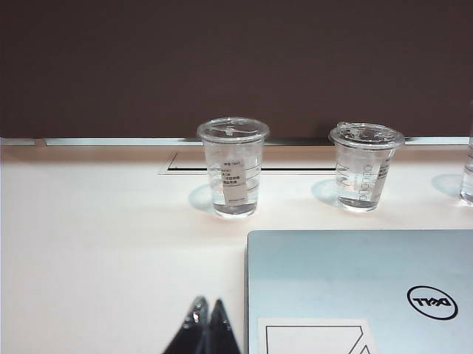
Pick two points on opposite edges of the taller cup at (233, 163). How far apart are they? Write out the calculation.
True size ≈ 13.9 cm
Opposite edges: (233, 117), (233, 217)
Apparent size = 217 - 117 = 100 px
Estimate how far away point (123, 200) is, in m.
0.52
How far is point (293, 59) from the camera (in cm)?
64.8
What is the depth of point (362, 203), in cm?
47.7
